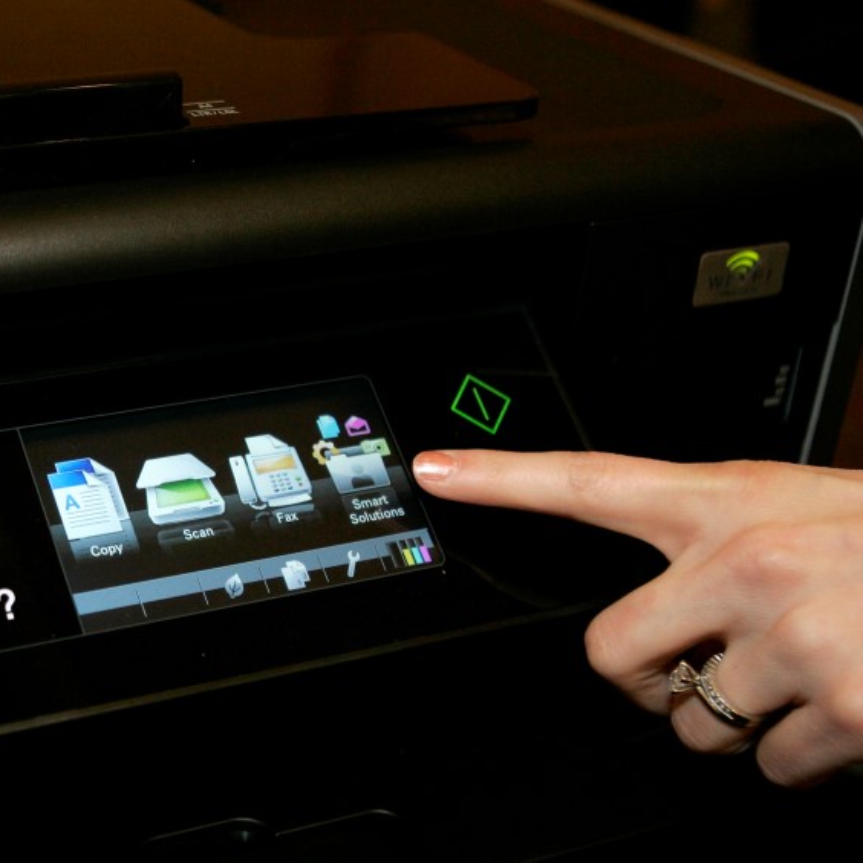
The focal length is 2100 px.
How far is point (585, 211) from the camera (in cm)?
47.4
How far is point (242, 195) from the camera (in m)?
0.45
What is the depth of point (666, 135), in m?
0.49
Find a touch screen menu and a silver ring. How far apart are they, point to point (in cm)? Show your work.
Touch screen menu: at (161, 511), depth ≈ 44.6 cm
Silver ring: at (709, 690), depth ≈ 46.5 cm
Difference across the image ≈ 12.7 cm
Depth difference = 46.5 - 44.6 = 1.9 cm
Total distance = √(difference across the image² + depth difference²) = √(12.7² + 1.9²) = 12.8 cm
